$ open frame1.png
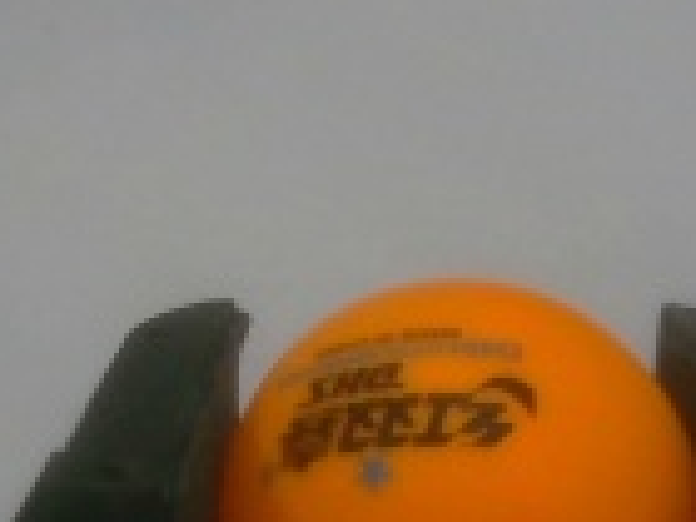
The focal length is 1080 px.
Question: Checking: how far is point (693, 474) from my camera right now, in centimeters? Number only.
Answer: 8.2

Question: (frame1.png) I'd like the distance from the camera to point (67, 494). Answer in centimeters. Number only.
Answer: 7.0

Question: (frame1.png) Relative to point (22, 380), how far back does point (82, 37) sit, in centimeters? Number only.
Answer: 7.2

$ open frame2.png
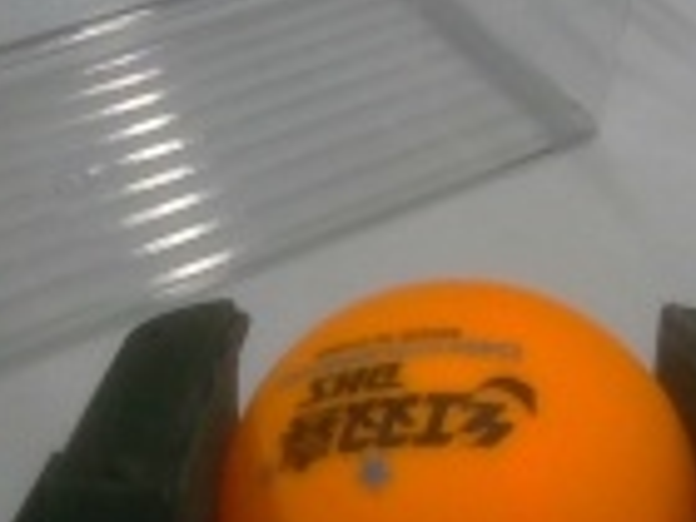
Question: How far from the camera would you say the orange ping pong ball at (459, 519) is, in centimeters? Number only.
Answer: 7.3

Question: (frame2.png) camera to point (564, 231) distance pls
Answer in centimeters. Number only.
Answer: 25.3

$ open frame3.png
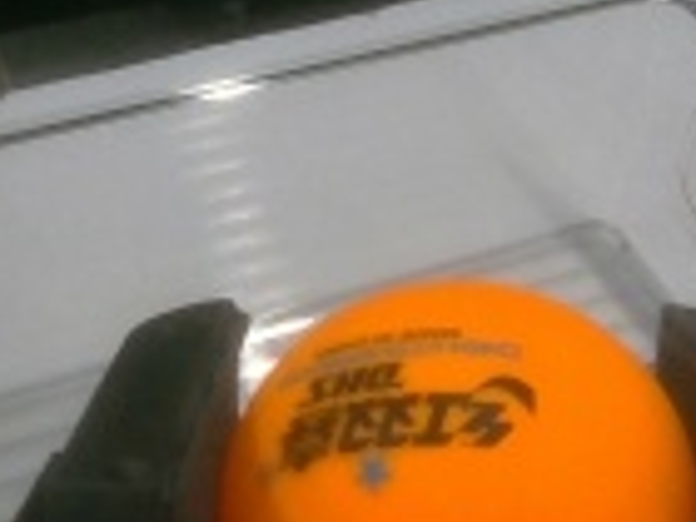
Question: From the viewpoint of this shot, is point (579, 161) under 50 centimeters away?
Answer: yep

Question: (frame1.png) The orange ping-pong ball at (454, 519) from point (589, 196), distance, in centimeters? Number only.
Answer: 18.3

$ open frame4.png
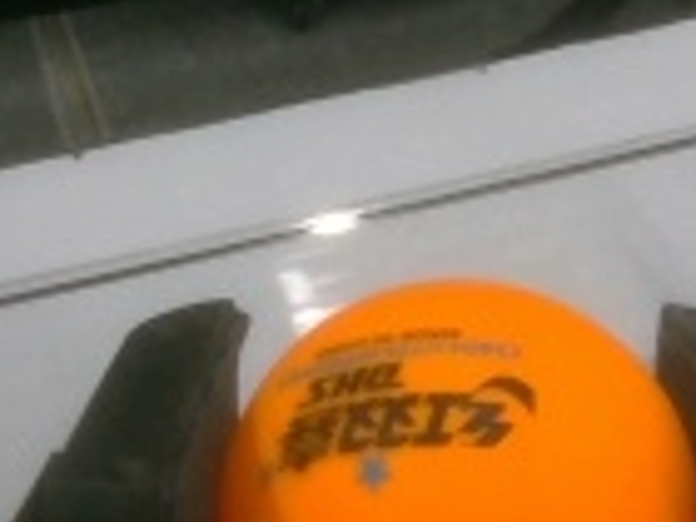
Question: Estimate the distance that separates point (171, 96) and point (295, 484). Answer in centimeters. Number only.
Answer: 125.7

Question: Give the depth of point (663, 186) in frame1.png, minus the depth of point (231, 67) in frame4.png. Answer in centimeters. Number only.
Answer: -109.5

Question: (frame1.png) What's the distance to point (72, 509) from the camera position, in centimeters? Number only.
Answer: 7.0

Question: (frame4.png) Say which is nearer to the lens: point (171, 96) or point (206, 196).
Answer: point (206, 196)

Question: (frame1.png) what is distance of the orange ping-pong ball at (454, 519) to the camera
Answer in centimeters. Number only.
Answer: 6.9

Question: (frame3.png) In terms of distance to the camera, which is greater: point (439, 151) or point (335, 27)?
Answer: point (335, 27)

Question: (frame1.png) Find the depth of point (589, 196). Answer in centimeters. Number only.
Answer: 24.3

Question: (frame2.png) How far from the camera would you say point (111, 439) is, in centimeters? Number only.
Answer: 7.4

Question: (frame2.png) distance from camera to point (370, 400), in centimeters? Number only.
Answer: 7.9

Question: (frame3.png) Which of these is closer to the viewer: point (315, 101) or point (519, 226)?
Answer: point (315, 101)

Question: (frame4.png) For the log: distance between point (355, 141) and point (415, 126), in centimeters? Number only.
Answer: 1.9

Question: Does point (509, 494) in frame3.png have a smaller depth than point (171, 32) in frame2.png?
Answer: yep

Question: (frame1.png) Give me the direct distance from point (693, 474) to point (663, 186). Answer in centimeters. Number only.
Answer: 17.3

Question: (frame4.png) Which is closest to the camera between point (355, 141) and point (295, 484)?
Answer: point (295, 484)

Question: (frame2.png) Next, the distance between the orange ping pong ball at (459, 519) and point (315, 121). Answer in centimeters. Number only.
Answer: 16.3

